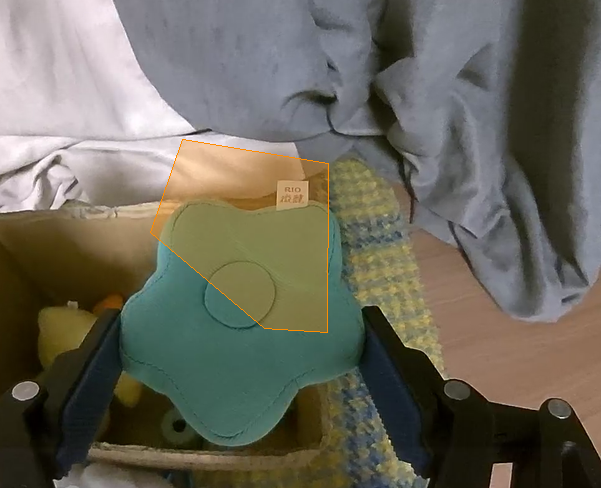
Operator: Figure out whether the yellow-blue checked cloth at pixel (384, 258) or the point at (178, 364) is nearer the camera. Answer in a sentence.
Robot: Of the point at (178, 364) and the yellow-blue checked cloth at pixel (384, 258), the shallower in depth is the point at (178, 364).
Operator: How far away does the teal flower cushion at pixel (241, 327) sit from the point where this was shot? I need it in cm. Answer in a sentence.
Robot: Relative to the camera, the teal flower cushion at pixel (241, 327) sits at a depth of 10.7 cm.
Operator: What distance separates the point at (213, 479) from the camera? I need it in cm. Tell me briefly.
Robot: The depth at the point at (213, 479) is 26.0 cm.
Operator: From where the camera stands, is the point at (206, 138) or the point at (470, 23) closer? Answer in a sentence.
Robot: Between the point at (206, 138) and the point at (470, 23), the one that comes first in depth is the point at (470, 23).
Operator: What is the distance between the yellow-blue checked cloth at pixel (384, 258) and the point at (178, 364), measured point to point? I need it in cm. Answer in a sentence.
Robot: The vector from the yellow-blue checked cloth at pixel (384, 258) to the point at (178, 364) has a length of 32.2 cm.
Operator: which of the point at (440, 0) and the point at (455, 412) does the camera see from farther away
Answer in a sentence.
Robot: Out of the point at (440, 0) and the point at (455, 412), the one further from the camera is the point at (440, 0).
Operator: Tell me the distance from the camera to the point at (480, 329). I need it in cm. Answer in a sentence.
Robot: The z-distance from the camera to the point at (480, 329) is 35.9 cm.
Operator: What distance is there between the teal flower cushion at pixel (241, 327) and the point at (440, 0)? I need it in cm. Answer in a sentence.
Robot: From the teal flower cushion at pixel (241, 327) to the point at (440, 0) it is 24.5 cm.
